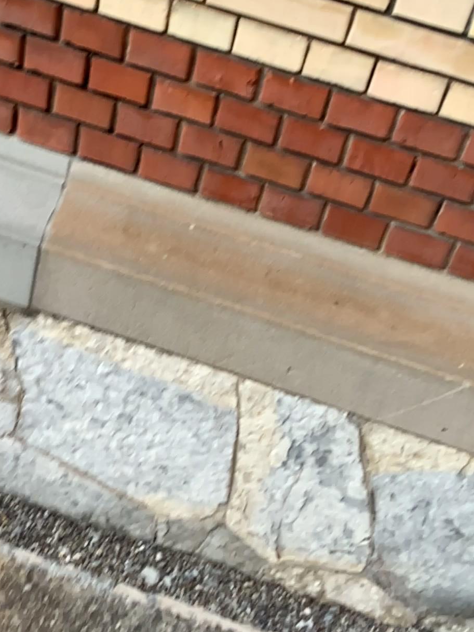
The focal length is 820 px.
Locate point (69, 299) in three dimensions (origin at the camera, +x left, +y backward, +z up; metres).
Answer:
(0.33, -1.63, 0.03)

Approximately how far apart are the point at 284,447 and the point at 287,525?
223 millimetres

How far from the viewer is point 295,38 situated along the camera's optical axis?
1.37 meters

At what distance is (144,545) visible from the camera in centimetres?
195

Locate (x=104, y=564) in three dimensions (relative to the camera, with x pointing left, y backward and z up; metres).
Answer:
(0.29, -1.89, -0.55)

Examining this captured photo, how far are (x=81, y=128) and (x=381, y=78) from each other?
1.87ft

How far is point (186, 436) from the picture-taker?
178 centimetres

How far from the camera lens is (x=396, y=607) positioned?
1.91 meters

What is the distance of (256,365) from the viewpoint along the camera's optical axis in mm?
1631

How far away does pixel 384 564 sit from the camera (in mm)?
1865

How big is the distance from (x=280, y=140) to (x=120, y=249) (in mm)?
376

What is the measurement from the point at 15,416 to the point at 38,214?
0.50 meters

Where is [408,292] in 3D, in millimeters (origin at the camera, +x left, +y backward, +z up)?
(-330, -1580, 46)

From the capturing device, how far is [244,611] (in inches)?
74.0

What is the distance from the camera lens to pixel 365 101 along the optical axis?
4.61 ft

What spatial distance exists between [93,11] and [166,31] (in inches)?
5.4

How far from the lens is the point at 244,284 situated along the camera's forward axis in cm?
158
